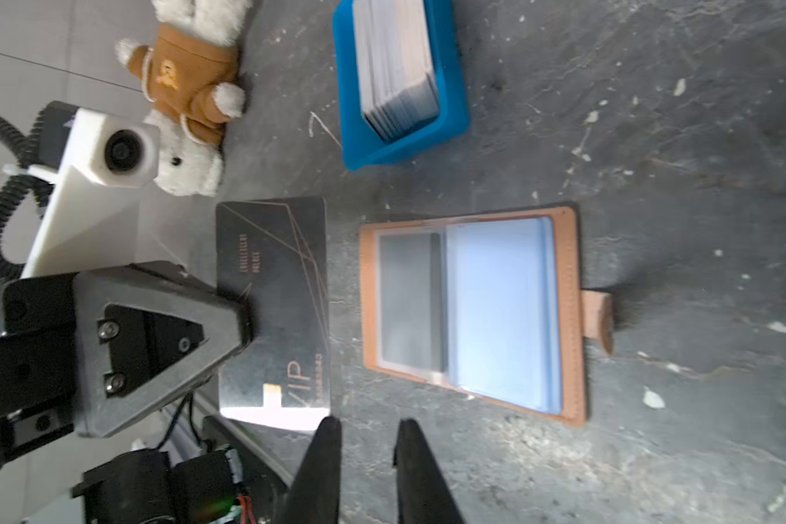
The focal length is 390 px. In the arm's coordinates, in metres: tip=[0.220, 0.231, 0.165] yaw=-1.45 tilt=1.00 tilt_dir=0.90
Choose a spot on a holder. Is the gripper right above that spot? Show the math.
Holder: pixel (571, 322)
Where the gripper would land: (592, 354)
Error right in the image ≈ -0.006 m
Error up in the image ≈ 0.014 m
Image right, in the arm's axes = (cos(yaw), sin(yaw)) = (cos(-1.45), sin(-1.45)) = (0.121, -0.993)
Image up, in the arm's axes = (-sin(yaw), cos(yaw)) = (0.993, 0.121)
Move = error right · image right + error up · image up = -0.006 · (0.121, -0.993) + 0.014 · (0.993, 0.121) = (0.013, 0.008) m
Goal = tip + move = (0.220, 0.231) + (0.013, 0.008) = (0.233, 0.239) m
Length of the move = √(0.013² + 0.008²) = 0.015 m
Lined up (within 0.02 m)? 0.015 < 0.02, so yes
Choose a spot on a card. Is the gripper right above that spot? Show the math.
Card: pixel (275, 297)
Where the gripper would land: (592, 354)
Error right in the image ≈ -0.068 m
Error up in the image ≈ 0.028 m
Image right, in the arm's axes = (cos(yaw), sin(yaw)) = (cos(-1.45), sin(-1.45)) = (0.121, -0.993)
Image up, in the arm's axes = (-sin(yaw), cos(yaw)) = (0.993, 0.121)
Move = error right · image right + error up · image up = -0.068 · (0.121, -0.993) + 0.028 · (0.993, 0.121) = (0.020, 0.071) m
Goal = tip + move = (0.220, 0.231) + (0.020, 0.071) = (0.240, 0.302) m
Length of the move = √(0.020² + 0.071²) = 0.074 m
Lined up (within 0.02 m)? 0.074 ≥ 0.02, so no
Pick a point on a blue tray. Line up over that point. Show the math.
Blue tray: pixel (452, 60)
Where the gripper would land: (592, 354)
Error right in the image ≈ -0.061 m
Error up in the image ≈ 0.169 m
Image right, in the arm's axes = (cos(yaw), sin(yaw)) = (cos(-1.45), sin(-1.45)) = (0.121, -0.993)
Image up, in the arm's axes = (-sin(yaw), cos(yaw)) = (0.993, 0.121)
Move = error right · image right + error up · image up = -0.061 · (0.121, -0.993) + 0.169 · (0.993, 0.121) = (0.160, 0.081) m
Goal = tip + move = (0.220, 0.231) + (0.160, 0.081) = (0.380, 0.312) m
Length of the move = √(0.160² + 0.081²) = 0.179 m
Lined up before the move (within 0.02 m)? 0.179 ≥ 0.02, so no
